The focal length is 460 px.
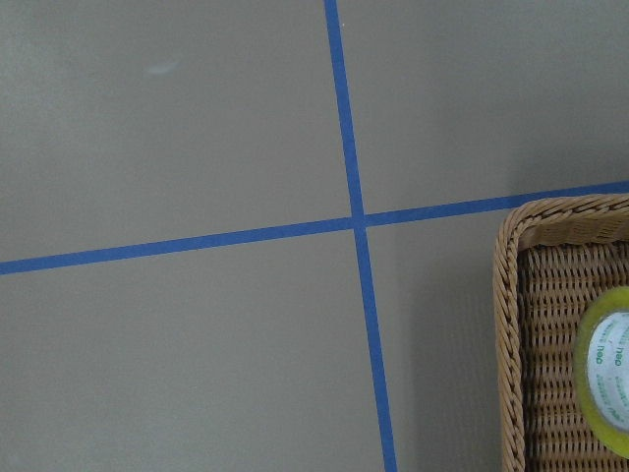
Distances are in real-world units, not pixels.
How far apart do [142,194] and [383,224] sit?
0.200 metres

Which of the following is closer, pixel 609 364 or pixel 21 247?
pixel 609 364

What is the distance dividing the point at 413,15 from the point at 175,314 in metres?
0.315

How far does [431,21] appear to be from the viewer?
0.374 m

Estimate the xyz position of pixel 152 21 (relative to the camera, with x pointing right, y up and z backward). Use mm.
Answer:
(-133, 178, -374)

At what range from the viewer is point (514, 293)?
0.310m

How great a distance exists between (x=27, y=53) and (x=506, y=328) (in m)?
0.430

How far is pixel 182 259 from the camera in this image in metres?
0.377

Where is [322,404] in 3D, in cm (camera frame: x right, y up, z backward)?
(0.7, -13.8, -37.9)

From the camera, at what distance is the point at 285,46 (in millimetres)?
374

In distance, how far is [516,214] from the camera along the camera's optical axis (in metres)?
0.312

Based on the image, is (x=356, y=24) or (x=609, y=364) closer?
(x=609, y=364)

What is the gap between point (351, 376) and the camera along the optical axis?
1.242 feet

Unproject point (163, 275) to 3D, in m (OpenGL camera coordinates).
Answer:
(-0.125, -0.031, -0.378)

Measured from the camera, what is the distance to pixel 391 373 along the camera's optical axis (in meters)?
0.379

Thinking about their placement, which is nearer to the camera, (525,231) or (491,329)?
(525,231)

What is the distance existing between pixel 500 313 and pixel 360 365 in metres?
0.124

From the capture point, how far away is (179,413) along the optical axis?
37.9cm

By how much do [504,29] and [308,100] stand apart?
17.2 centimetres

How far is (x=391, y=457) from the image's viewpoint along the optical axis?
0.379 m

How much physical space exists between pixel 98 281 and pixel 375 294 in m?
0.230
